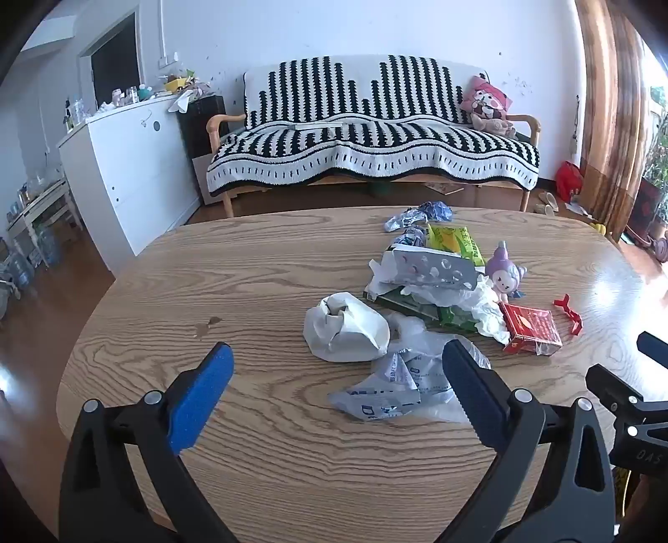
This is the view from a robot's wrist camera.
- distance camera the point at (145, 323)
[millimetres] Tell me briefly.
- In this image, the depth of the point at (145, 323) is roughly 297 millimetres.
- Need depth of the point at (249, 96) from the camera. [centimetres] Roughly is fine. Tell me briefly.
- In camera coordinates, the point at (249, 96) has a depth of 126 centimetres.
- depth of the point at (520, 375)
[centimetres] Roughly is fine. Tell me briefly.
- Looking through the camera, the point at (520, 375) is about 20 centimetres away.
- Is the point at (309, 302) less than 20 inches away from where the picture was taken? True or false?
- True
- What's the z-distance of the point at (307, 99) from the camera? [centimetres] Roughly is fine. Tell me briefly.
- The estimated depth of the point at (307, 99) from the camera is 127 centimetres.
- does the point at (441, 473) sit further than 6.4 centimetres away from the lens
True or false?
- True
